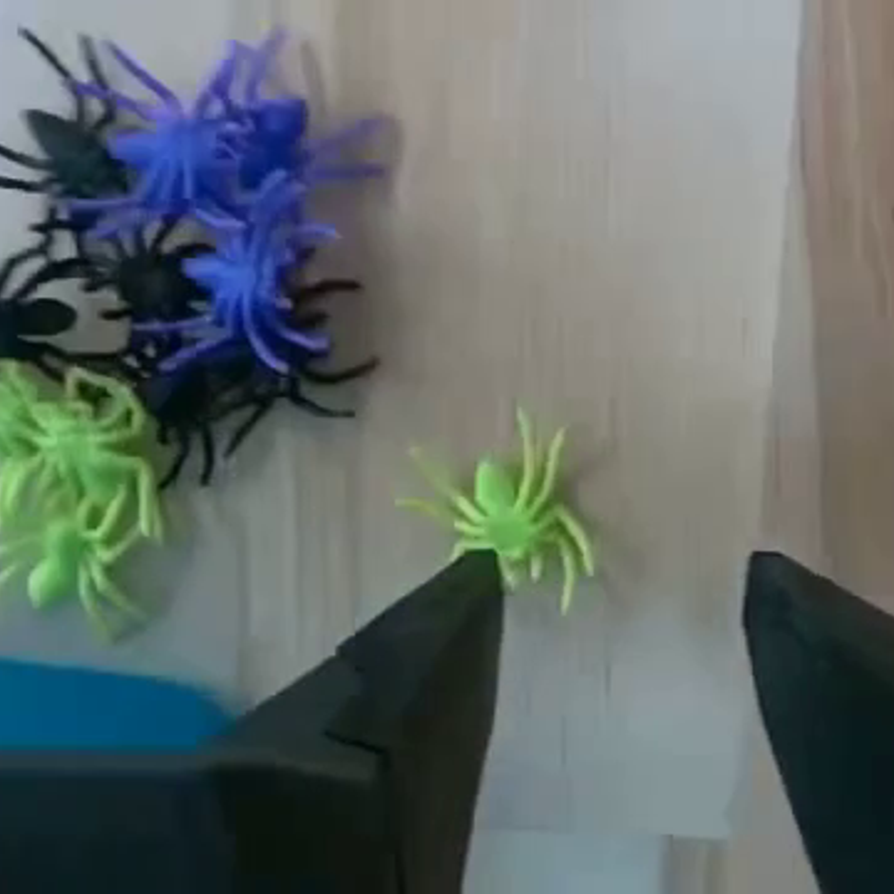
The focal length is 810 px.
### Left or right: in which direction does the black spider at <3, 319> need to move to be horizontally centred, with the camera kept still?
right

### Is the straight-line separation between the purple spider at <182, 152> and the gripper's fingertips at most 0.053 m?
nope

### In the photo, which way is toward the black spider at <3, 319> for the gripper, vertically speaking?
up

